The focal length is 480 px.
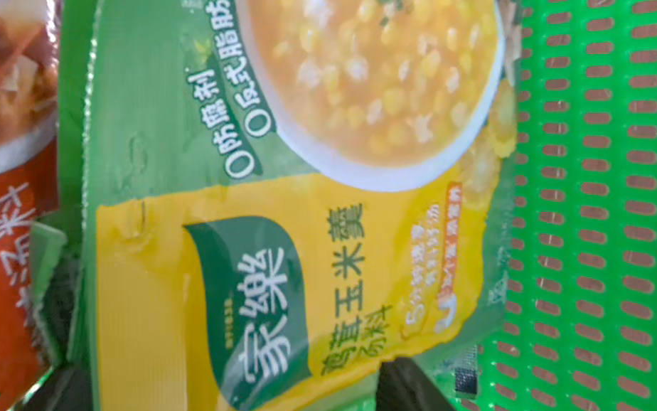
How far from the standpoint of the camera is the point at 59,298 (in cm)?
9.0

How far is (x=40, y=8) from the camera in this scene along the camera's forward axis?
91mm

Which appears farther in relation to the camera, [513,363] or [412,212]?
[513,363]

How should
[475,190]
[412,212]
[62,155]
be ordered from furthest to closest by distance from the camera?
1. [475,190]
2. [412,212]
3. [62,155]

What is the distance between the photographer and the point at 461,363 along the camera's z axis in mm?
212

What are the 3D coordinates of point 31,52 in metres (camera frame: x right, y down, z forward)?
(-0.064, -0.030, 0.091)

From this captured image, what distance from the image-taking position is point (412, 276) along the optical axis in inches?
5.76

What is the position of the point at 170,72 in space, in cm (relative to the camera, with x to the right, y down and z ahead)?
(-3.0, -2.3, 8.4)

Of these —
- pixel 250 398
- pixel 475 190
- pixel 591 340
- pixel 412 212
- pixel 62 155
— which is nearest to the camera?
pixel 62 155

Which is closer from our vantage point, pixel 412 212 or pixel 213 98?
pixel 213 98

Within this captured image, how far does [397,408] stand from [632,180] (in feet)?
0.40

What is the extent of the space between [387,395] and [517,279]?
119 mm

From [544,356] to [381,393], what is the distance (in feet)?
0.40

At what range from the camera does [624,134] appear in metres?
0.17

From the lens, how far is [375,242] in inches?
5.20

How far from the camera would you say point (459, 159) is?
0.498 ft

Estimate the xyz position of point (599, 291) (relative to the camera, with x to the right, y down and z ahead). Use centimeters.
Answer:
(8.7, 2.4, 18.5)

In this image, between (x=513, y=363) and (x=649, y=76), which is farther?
(x=513, y=363)

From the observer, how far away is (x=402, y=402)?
9.3 cm

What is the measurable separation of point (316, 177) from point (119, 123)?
0.163 feet

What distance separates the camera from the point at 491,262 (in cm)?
18.0

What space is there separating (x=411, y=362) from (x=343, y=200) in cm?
3.7

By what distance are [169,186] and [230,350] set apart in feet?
0.12
